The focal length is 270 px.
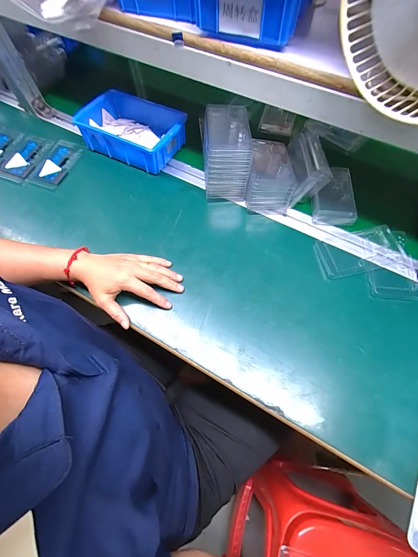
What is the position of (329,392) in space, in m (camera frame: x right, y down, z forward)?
(0.172, 0.162, 0.388)

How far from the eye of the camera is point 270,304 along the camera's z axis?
44.1 cm

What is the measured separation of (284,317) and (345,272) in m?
0.129

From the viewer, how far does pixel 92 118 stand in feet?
1.931

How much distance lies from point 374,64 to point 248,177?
0.224m

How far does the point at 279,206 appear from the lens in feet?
1.633

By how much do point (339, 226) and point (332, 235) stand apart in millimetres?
22

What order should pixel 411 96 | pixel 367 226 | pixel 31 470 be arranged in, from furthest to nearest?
pixel 367 226
pixel 411 96
pixel 31 470

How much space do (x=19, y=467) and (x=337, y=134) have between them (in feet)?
2.374

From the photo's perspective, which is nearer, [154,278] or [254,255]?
[154,278]

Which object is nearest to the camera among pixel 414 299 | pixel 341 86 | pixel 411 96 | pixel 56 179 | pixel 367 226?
pixel 411 96

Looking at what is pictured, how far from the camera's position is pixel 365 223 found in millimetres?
481

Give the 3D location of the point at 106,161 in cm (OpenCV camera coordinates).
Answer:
(-22.2, -25.4, 59.1)

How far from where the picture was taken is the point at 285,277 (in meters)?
0.458

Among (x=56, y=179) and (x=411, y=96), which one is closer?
(x=411, y=96)

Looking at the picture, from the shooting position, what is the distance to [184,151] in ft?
1.945

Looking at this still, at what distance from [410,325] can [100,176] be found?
63.3 cm

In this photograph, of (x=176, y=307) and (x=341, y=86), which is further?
(x=176, y=307)

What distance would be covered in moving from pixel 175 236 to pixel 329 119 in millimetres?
295

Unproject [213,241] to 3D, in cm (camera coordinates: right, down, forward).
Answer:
(0.8, -6.7, 49.7)

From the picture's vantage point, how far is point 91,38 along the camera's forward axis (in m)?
0.429

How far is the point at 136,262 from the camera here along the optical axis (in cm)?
44.4

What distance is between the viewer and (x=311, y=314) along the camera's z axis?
0.429 meters
